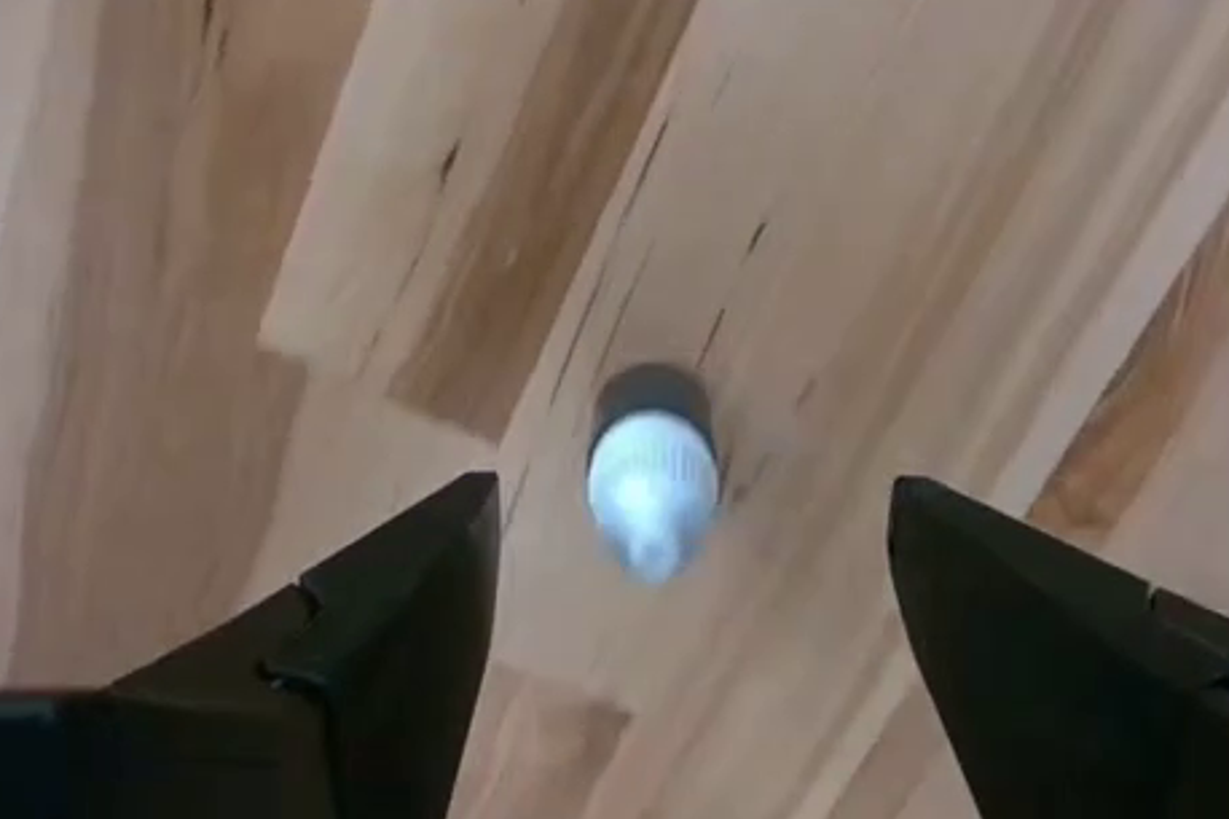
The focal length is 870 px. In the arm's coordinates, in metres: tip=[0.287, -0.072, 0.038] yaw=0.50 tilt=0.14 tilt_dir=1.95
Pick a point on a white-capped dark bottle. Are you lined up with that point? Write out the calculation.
White-capped dark bottle: pixel (650, 476)
Spot straight below the gripper: (712, 521)
Error right in the image ≈ -0.008 m
Error up in the image ≈ 0.006 m
Image right, in the arm's axes = (cos(yaw), sin(yaw)) = (cos(0.50), sin(0.50)) = (0.878, 0.479)
Image up, in the arm's axes = (-sin(yaw), cos(yaw)) = (-0.479, 0.878)
Move = error right * image right + error up * image up = -0.008 * (0.878, 0.479) + 0.006 * (-0.479, 0.878) = (-0.010, 0.001) m
Goal = tip + move = (0.287, -0.072) + (-0.010, 0.001) = (0.277, -0.071) m
Length of the move = sqrt((-0.010)^2 + 0.001^2) = 0.010 m
Lined up (within 0.02 m)? 0.010 < 0.02, so yes
